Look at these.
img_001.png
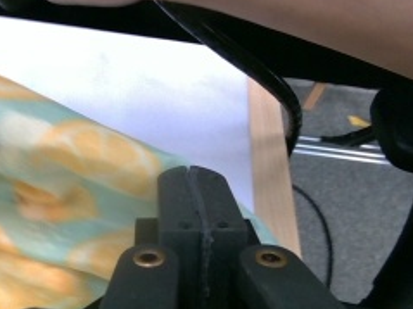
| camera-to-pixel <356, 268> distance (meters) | 0.960 |
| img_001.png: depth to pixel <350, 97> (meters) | 1.421 |
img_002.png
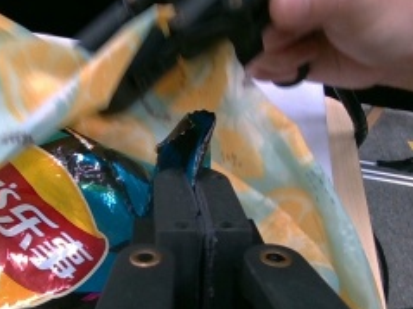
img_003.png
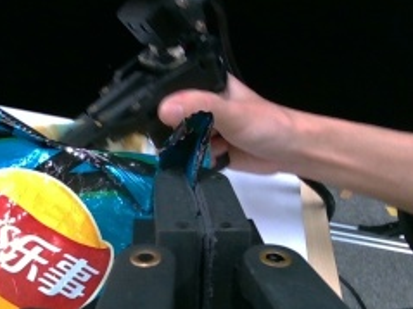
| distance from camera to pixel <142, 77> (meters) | 0.259 |
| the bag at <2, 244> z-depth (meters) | 0.097 |
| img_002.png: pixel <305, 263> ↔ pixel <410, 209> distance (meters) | 1.200 |
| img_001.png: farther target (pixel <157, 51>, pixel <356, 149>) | pixel <356, 149> |
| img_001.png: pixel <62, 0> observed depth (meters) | 0.156 |
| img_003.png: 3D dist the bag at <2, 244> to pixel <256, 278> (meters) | 0.072 |
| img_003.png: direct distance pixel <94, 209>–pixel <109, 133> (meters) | 0.142 |
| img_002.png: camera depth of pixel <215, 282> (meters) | 0.080 |
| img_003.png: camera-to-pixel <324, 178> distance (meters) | 0.306 |
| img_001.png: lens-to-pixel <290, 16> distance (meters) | 0.164 |
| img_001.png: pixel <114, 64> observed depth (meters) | 0.282 |
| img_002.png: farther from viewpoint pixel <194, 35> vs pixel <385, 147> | pixel <385, 147> |
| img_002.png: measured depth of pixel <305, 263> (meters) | 0.073 |
